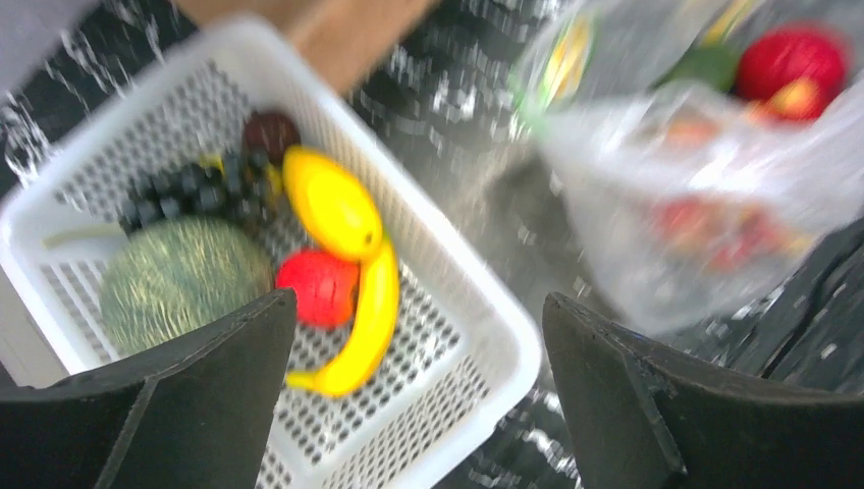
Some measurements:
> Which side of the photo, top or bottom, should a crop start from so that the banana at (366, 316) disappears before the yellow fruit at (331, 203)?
bottom
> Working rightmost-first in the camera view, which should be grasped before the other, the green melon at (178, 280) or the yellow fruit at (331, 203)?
the yellow fruit
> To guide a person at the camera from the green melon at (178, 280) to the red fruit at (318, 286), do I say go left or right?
right
